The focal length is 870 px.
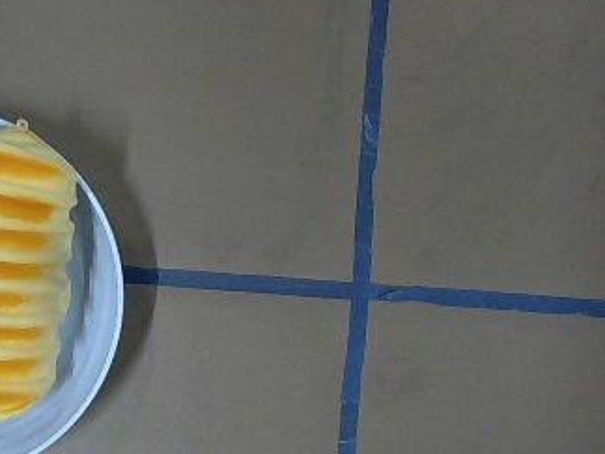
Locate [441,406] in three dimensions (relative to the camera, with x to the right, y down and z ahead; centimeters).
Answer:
(7.8, 10.1, 48.7)

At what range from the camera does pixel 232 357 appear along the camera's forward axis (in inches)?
19.14

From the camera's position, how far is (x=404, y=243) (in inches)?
19.13

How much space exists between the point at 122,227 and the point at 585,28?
27.9 centimetres

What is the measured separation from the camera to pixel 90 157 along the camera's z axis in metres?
0.484

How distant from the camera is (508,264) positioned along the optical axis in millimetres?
487

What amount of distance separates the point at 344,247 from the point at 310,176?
44 mm

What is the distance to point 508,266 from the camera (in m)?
0.487

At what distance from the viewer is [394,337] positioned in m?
0.486

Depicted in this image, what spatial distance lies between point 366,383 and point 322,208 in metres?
0.102

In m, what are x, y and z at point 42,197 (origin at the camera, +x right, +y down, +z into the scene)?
(-0.132, -0.015, 0.436)

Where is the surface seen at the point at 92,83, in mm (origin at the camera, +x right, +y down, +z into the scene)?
(-117, -80, 483)

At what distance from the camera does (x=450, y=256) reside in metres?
0.486

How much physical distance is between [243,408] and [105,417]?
0.079 meters

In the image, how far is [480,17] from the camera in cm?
48.5

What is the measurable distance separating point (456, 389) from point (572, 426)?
0.068m

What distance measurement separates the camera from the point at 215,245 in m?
0.485

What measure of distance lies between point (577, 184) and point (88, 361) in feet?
0.944
